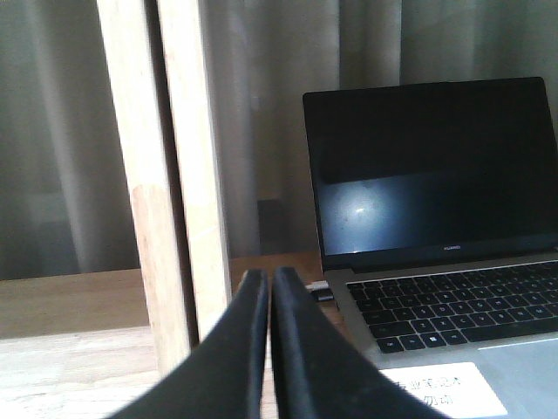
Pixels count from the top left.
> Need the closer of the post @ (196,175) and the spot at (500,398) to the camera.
the post @ (196,175)
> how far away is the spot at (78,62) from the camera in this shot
0.526 m
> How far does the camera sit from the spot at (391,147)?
0.485 m
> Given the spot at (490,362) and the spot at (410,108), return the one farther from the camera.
the spot at (410,108)
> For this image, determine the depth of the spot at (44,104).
0.541 m
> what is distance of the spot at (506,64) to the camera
0.587 m
